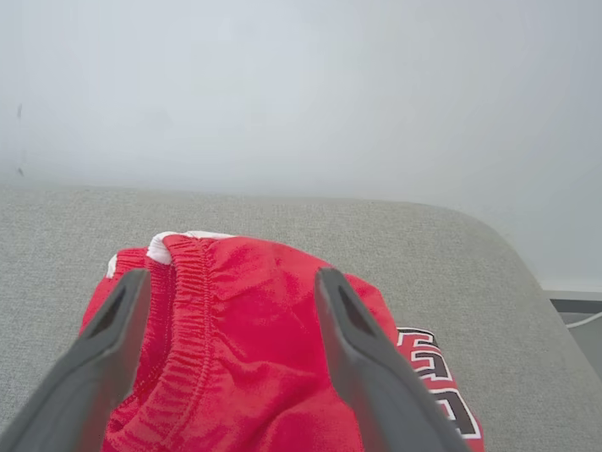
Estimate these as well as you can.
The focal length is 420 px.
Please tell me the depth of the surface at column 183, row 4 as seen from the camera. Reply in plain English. It's roughly 16.7 in from the lens.
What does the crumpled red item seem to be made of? Soft fabric
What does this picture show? It shows a gripper's two fingers in front of a crumpled red garment on a grey surface, with a pale wall behind.
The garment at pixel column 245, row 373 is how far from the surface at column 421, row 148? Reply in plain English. 18.5 in
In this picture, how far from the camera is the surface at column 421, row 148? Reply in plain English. It's 22.5 in away.
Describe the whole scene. A crumpled red piece of clothing with some white trim and black-and-white lettering lies on a grey surface. Two dark, blurry gripper fingers reach in from the bottom of the view. Behind the surface is a plain, pale wall.
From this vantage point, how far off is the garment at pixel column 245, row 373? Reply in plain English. Estimated at 6.7 in.
